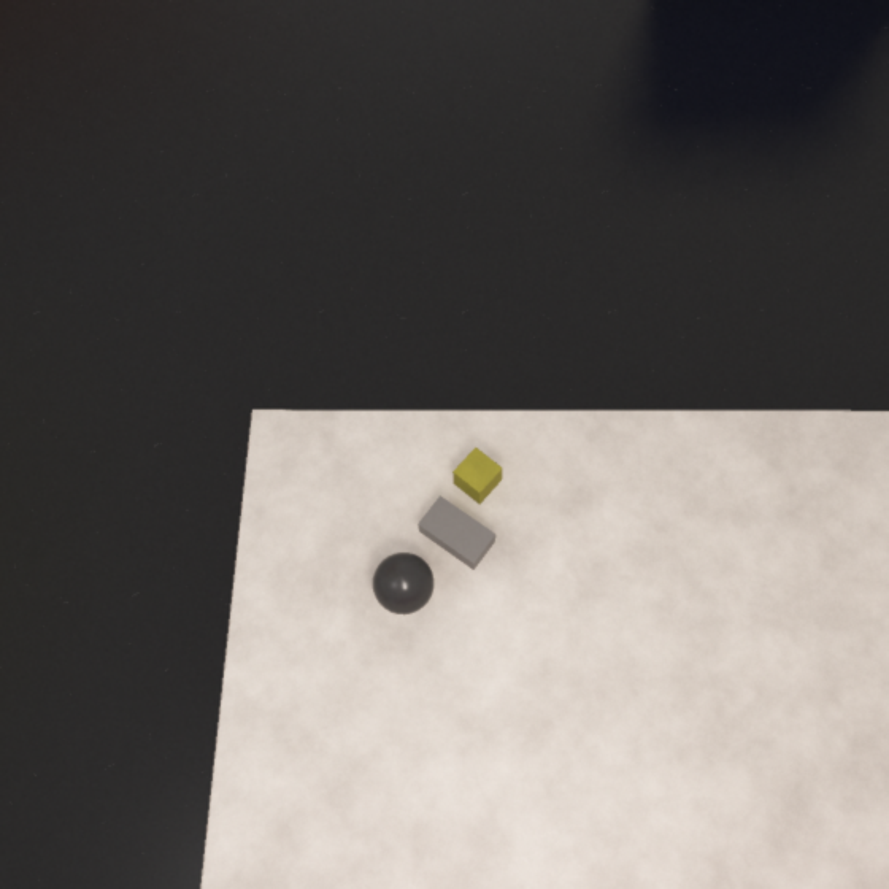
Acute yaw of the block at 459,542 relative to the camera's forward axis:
49 deg
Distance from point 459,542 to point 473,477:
2.9in
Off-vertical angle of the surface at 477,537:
90 deg
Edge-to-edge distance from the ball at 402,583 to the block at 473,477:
3.8in
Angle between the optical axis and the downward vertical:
23 deg
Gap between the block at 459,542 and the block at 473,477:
1.0in
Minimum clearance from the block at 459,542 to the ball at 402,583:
1.2in
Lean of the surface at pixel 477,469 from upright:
90 deg
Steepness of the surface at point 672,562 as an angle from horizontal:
0 deg
